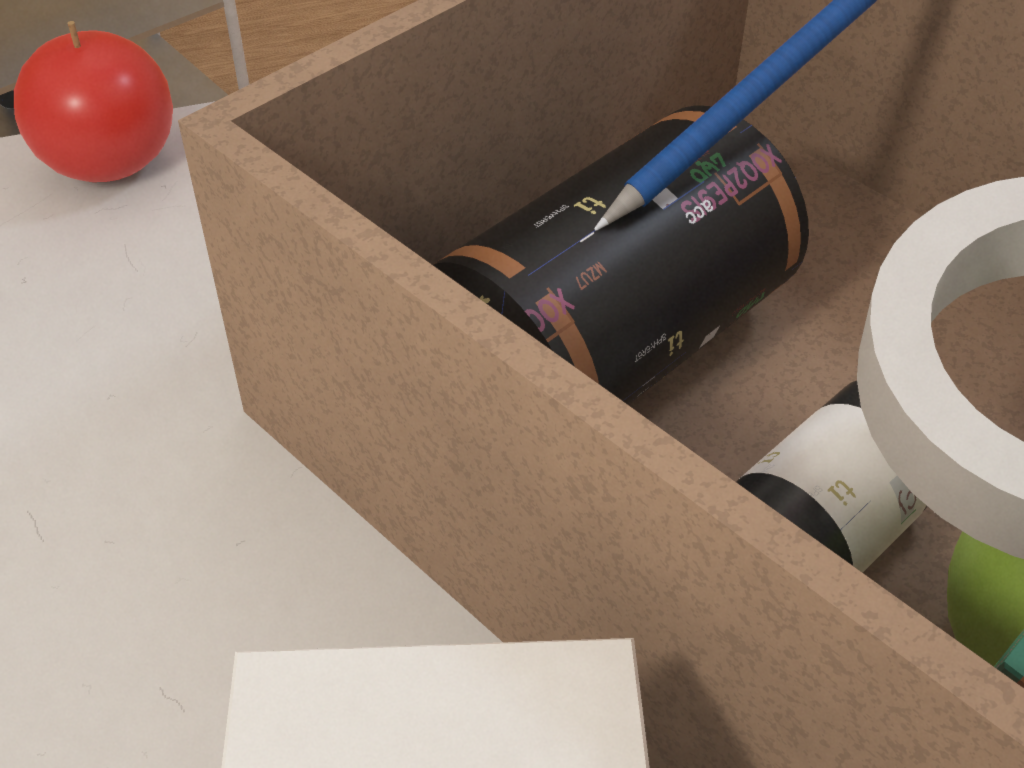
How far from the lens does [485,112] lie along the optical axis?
0.431 m

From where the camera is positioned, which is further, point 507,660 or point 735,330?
point 735,330

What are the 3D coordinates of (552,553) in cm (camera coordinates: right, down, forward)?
(1.0, 4.3, 32.5)

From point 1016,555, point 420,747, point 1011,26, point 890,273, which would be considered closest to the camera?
point 420,747

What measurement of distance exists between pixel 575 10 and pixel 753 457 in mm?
161

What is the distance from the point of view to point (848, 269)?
0.486m

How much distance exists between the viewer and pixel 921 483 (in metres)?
0.313

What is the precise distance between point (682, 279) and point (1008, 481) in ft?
0.441

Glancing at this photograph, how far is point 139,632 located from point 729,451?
7.62 inches

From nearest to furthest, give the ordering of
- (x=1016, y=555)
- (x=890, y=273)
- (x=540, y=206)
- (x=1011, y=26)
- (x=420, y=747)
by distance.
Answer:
1. (x=420, y=747)
2. (x=1016, y=555)
3. (x=890, y=273)
4. (x=540, y=206)
5. (x=1011, y=26)

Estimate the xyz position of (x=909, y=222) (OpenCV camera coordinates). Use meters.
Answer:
(0.155, -0.063, 0.505)

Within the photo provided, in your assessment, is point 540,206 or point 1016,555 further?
point 540,206

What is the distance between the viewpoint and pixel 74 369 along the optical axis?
45.4cm

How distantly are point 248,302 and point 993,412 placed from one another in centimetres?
24.9

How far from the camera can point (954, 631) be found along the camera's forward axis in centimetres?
34.7

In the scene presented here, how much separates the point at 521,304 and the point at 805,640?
0.145 m

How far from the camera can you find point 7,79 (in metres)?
1.626

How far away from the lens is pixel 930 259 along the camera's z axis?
1.081 ft

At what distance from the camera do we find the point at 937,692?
0.238 meters

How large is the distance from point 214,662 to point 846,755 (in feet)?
0.614

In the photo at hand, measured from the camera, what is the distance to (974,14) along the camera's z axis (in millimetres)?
444

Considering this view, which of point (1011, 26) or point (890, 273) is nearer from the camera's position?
point (890, 273)

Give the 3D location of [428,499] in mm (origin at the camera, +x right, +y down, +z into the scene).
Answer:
(-24, 33, 365)
